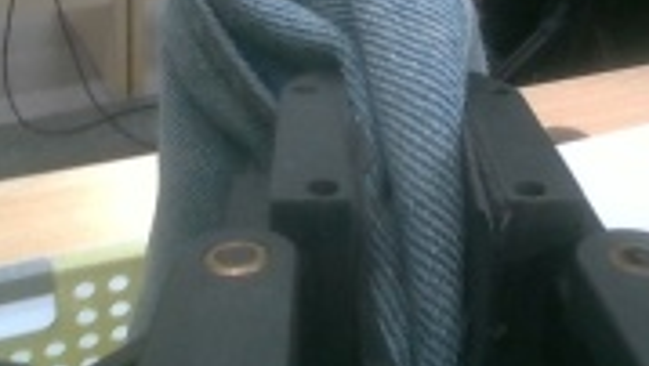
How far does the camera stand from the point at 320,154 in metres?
0.085

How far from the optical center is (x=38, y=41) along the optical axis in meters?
1.648

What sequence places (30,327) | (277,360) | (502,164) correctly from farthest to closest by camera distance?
(30,327) → (502,164) → (277,360)

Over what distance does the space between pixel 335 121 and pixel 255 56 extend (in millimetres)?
22

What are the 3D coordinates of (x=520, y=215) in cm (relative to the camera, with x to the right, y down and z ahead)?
(1.9, 0.3, 7.9)

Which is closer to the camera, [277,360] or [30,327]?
[277,360]

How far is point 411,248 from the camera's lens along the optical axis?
9.0 cm

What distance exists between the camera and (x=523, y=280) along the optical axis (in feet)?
0.269

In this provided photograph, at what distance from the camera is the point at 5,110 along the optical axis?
158.1 cm

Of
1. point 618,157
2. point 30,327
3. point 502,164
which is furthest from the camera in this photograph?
point 618,157

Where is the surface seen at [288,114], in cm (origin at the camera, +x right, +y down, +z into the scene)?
(-0.4, -0.8, 9.1)

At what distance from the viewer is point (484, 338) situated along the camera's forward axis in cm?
8.6

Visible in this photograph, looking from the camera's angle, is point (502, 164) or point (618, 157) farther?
point (618, 157)

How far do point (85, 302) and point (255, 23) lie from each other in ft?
0.946

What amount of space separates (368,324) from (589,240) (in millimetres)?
26

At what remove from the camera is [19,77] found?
166.1cm

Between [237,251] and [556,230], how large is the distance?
32 mm

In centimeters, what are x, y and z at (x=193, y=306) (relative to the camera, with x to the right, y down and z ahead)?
(-1.1, 1.0, 6.6)

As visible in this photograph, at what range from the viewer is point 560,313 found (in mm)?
81

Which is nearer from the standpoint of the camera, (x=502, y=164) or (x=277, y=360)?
(x=277, y=360)

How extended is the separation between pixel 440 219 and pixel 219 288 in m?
0.032

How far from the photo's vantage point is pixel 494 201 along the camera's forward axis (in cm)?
8.2

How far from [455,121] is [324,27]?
21 mm
